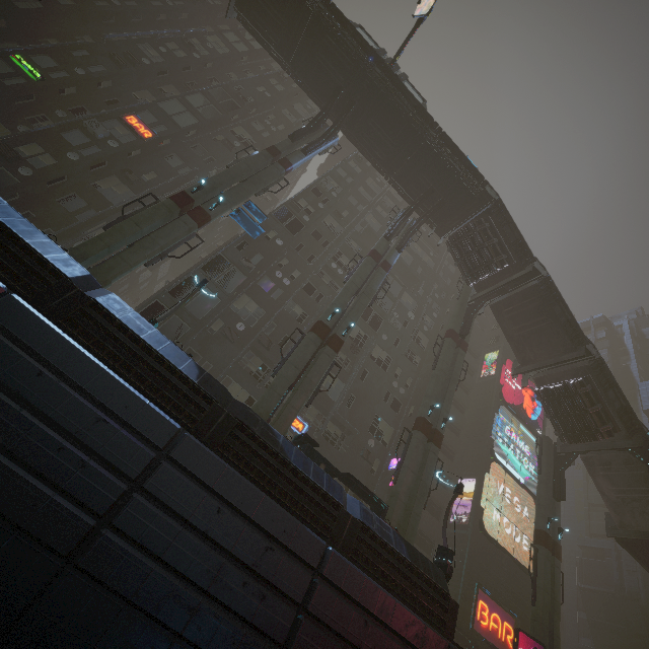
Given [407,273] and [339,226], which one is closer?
[339,226]

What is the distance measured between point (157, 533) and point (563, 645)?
60237 mm

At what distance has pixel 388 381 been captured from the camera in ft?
99.0

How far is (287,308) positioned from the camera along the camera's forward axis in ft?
90.2

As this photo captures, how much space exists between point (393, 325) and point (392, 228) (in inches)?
398

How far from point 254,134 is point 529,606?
50.7 m

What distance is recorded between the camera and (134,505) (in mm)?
8352

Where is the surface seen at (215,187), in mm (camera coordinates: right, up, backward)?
(-6519, 8217, -19406)

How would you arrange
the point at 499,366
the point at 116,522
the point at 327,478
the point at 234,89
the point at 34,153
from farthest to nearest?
the point at 499,366
the point at 234,89
the point at 34,153
the point at 327,478
the point at 116,522

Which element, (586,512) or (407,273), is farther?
(586,512)

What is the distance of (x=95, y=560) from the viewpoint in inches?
299

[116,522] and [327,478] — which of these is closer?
[116,522]

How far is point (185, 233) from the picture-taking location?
17234 millimetres

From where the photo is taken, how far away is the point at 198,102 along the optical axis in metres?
29.4

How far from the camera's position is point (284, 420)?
16.1m

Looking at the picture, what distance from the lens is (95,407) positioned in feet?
29.2

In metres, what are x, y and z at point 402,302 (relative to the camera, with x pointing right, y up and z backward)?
(8.62, 2.42, -36.06)

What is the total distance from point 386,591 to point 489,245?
923 inches

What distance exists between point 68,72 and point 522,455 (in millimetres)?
52409

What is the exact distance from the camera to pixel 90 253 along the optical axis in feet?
47.0

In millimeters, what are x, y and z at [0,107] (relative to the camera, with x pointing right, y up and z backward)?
(-20983, 14021, -21016)

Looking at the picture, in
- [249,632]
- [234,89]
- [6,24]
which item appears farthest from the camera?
[234,89]

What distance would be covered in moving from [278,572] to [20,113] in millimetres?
31595
